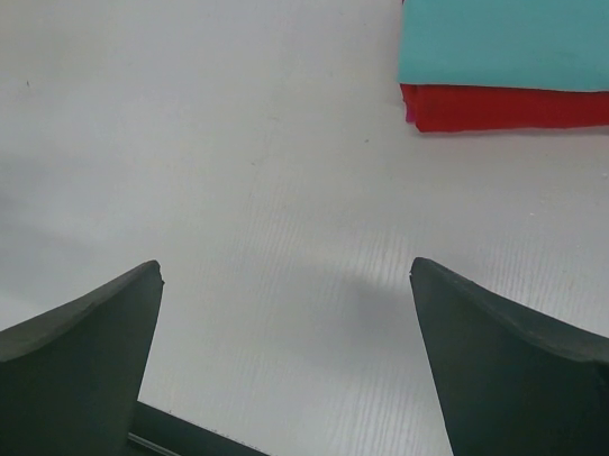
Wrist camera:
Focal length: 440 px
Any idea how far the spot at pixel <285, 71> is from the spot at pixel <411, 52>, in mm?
135 mm
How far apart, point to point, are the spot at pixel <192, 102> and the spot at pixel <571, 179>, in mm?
315 mm
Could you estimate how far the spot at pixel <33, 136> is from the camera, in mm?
453 mm
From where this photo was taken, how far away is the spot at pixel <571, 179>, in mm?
309 mm
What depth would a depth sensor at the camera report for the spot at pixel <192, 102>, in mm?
402 mm
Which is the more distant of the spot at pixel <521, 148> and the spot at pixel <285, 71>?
the spot at pixel <285, 71>
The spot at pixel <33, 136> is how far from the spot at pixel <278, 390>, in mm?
367 mm
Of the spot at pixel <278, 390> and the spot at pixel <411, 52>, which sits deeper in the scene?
the spot at pixel <278, 390>
